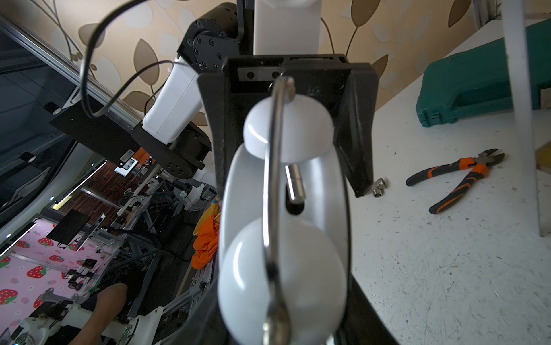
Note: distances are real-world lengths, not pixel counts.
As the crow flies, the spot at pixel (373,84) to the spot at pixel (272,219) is 12 cm.
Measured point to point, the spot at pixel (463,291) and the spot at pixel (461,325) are 4 cm apart.
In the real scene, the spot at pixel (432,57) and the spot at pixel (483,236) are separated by 61 cm, point to point.
